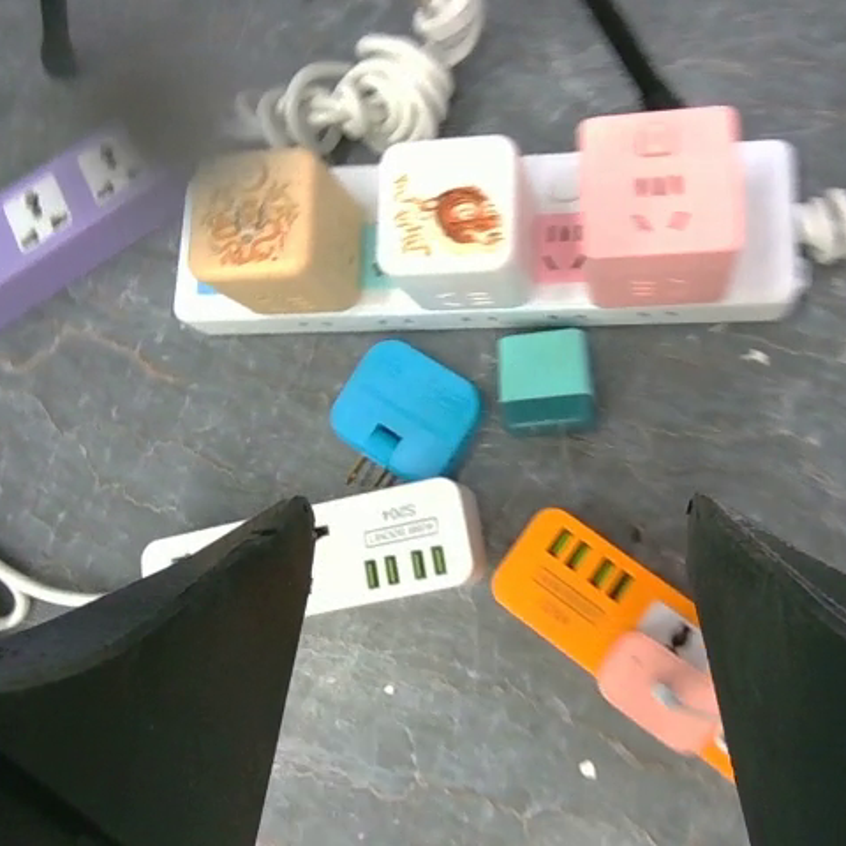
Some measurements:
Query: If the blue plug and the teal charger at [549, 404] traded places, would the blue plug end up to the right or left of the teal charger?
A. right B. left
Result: A
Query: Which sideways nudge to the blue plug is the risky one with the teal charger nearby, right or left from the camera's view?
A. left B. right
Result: B
